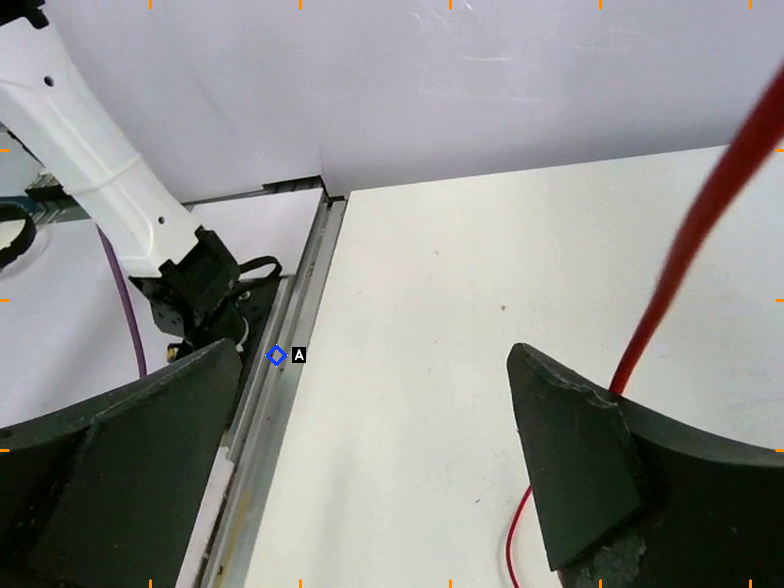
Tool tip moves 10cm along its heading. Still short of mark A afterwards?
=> yes
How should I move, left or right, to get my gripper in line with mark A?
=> left
